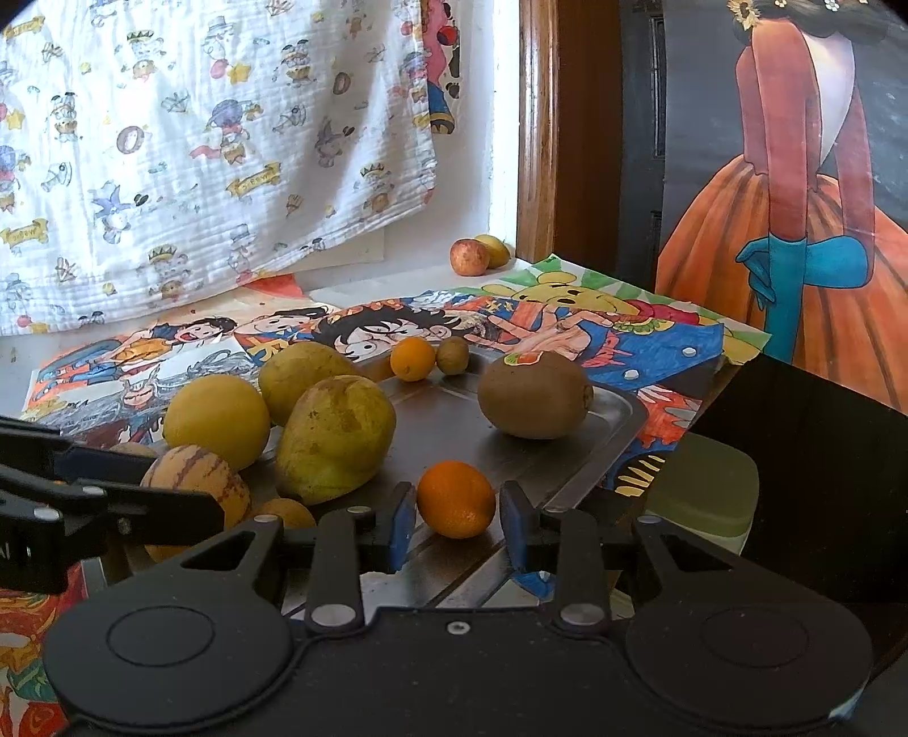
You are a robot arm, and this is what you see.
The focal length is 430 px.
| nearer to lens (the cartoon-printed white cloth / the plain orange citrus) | the plain orange citrus |
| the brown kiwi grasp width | 6 cm |
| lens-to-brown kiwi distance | 21 cm |
